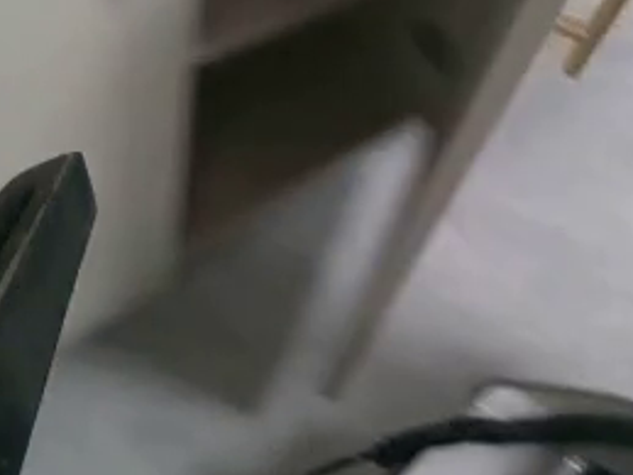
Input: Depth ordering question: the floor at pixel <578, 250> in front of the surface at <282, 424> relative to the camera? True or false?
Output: False.
